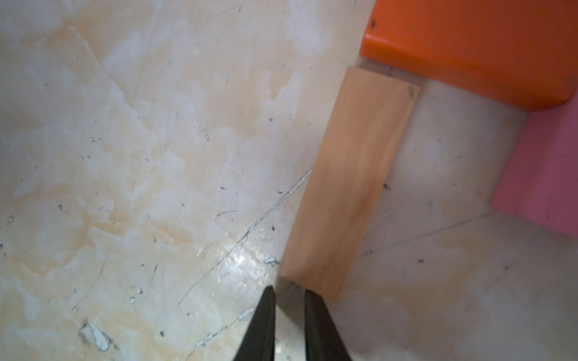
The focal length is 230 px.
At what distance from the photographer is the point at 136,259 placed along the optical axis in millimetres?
117

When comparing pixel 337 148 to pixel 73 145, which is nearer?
pixel 337 148

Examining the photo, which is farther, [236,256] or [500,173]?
[236,256]

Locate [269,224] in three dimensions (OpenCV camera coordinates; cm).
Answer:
(-0.9, 1.8, 10.2)

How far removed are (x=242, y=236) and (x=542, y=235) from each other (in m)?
0.113

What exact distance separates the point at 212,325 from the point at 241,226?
1.91 inches

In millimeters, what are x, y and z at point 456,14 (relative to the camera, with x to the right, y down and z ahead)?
(51, -47, 68)

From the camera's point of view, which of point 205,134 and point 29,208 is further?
point 29,208

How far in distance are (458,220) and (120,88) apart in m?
0.160

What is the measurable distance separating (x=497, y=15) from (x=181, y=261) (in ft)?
0.485

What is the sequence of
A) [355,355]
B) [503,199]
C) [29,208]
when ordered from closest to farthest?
[503,199], [355,355], [29,208]

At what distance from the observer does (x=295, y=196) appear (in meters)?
0.098

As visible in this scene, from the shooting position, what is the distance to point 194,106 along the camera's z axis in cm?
10.3

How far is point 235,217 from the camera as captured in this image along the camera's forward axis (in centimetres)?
10.4

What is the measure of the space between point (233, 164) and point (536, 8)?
11.0 cm

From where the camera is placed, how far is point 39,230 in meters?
0.128

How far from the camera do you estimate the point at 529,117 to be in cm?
7.8

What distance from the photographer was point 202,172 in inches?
4.16

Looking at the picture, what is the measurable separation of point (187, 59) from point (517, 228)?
0.480ft

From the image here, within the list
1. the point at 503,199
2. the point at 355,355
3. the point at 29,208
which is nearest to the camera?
the point at 503,199

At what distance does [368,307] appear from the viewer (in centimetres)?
9.6

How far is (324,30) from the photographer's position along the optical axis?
90 mm

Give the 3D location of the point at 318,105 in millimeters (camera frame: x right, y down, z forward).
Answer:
(12, -29, 93)
